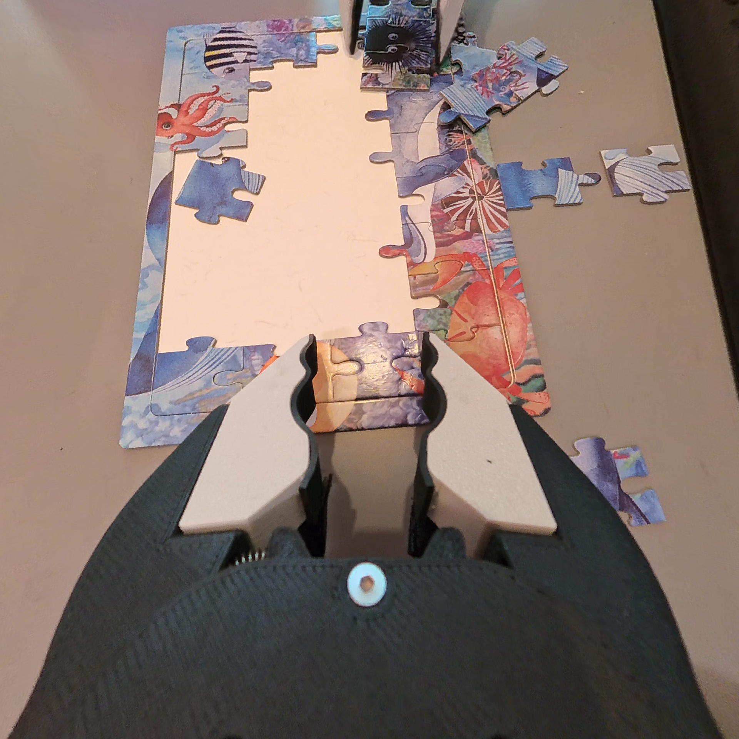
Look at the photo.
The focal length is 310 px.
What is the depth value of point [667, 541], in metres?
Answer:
0.142 metres
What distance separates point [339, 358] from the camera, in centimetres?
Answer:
16.5 centimetres
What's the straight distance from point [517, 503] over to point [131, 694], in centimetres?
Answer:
6.8 centimetres
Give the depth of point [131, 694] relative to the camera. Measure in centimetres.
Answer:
3.9 centimetres
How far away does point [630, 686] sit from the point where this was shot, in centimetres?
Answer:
4.0 centimetres
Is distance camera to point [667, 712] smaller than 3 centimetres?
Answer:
no
